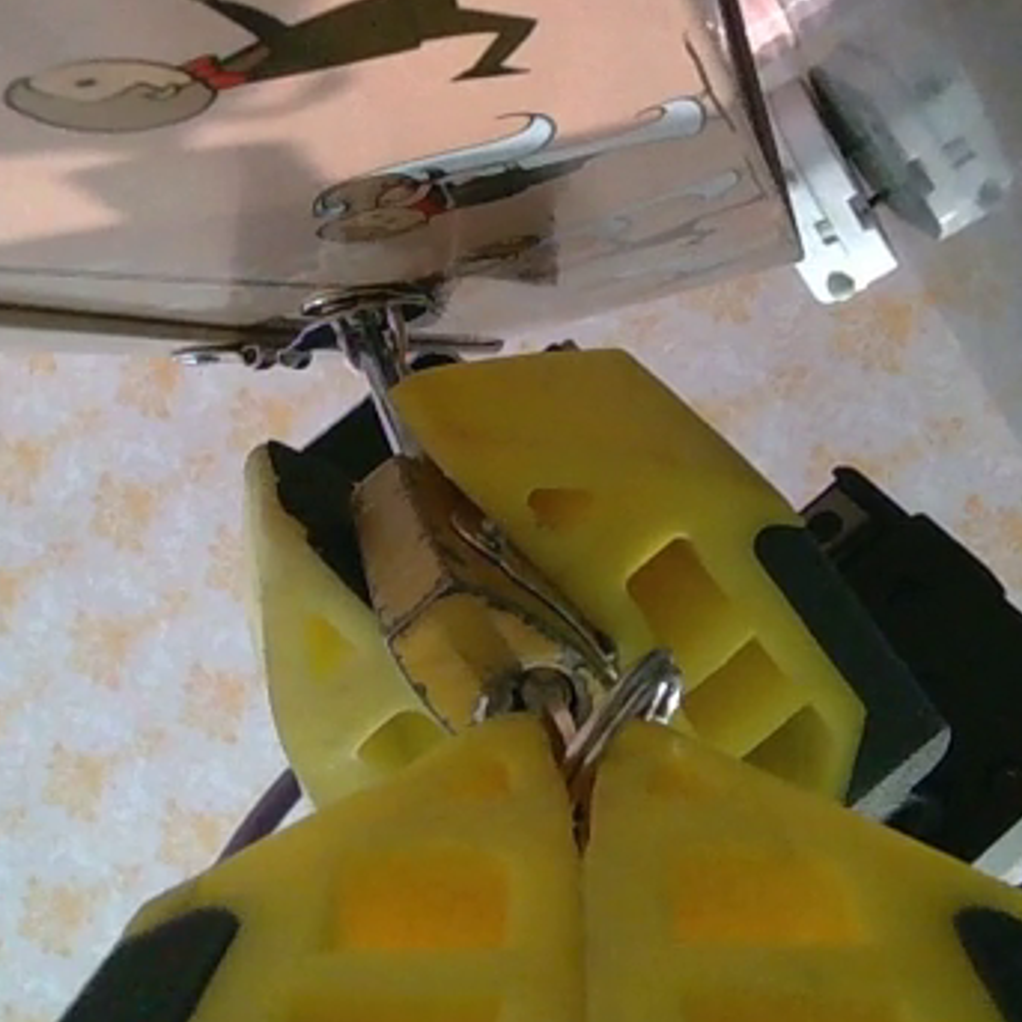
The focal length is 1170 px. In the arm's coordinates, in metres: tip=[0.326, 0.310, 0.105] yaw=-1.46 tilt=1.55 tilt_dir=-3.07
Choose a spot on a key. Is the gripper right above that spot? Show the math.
Key: at (612, 695)
Spot straight below the gripper: right of the picture
Error right in the picture ≈ -0.003 m
Error up in the picture ≈ -0.004 m
Picture right, in the arm's axes = (cos(yaw), sin(yaw)) = (cos(-1.46), sin(-1.46)) = (0.111, -0.994)
Picture up, in the arm's axes = (-sin(yaw), cos(yaw)) = (0.994, 0.111)
Move = error right * picture right + error up * picture up = -0.003 * (0.111, -0.994) + (-0.004) * (0.994, 0.111) = (-0.004, 0.003) m
Goal = tip + move = (0.326, 0.310) + (-0.004, 0.003) = (0.322, 0.313) m
Distance to move = sqrt((-0.004)^2 + 0.003^2) = 0.005 m
Lined up (within 0.02 m)? 0.005 < 0.02, so yes
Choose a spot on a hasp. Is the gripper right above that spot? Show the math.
Hasp: at (356, 341)
Spot straight below the gripper: right of the picture
Error right in the picture ≈ -0.024 m
Error up in the picture ≈ -0.068 m
Picture right, in the arm's axes = (cos(yaw), sin(yaw)) = (cos(-1.46), sin(-1.46)) = (0.111, -0.994)
Picture up, in the arm's axes = (-sin(yaw), cos(yaw)) = (0.994, 0.111)
Move = error right * picture right + error up * picture up = -0.024 * (0.111, -0.994) + (-0.068) * (0.994, 0.111) = (-0.070, 0.016) m
Goal = tip + move = (0.326, 0.310) + (-0.070, 0.016) = (0.256, 0.326) m
Distance to move = sqrt((-0.070)^2 + 0.016^2) = 0.072 m
Lined up (within 0.02 m)? 0.072 >= 0.02, so no
